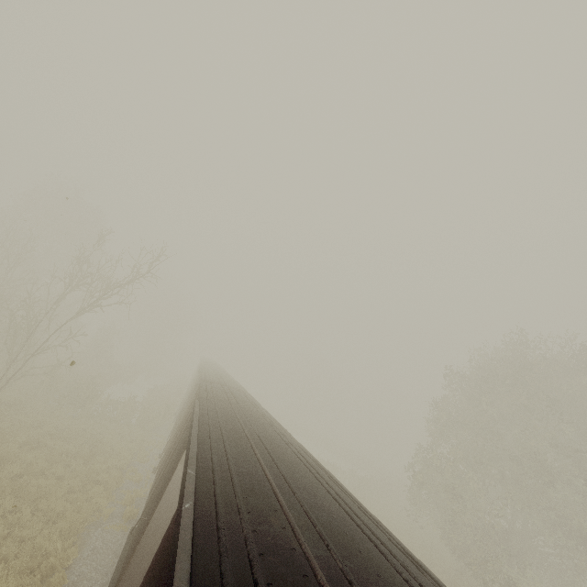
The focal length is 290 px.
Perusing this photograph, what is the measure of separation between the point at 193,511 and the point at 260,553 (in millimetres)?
832

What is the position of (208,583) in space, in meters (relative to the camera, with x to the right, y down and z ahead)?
(-0.59, 2.03, 2.06)

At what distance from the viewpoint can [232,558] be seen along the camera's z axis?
2371 mm

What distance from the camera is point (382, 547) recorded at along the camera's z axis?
3.60m

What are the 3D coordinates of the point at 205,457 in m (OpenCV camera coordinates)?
(-1.32, 2.47, 4.42)

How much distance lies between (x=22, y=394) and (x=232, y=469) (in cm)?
1993

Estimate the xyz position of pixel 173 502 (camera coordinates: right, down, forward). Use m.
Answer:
(-4.07, 7.10, 9.98)

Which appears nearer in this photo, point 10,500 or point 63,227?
point 10,500

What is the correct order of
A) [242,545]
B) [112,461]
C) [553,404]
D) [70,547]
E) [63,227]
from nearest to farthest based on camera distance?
[242,545] < [70,547] < [112,461] < [553,404] < [63,227]

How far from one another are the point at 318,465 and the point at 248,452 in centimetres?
259

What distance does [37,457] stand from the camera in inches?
444

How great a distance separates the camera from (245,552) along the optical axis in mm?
2473

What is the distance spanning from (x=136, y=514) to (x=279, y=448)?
8.39m

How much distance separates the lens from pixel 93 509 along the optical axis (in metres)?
10.4

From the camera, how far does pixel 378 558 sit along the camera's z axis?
3.13m

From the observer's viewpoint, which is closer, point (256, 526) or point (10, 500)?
point (256, 526)

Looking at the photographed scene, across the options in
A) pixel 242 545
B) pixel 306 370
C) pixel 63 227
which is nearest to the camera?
pixel 242 545

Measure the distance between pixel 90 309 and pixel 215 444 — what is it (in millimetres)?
13524

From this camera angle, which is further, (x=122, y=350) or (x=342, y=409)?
(x=342, y=409)

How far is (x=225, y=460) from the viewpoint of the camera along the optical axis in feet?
14.6

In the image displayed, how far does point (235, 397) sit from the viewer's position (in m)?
11.3

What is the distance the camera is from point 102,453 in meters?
14.2
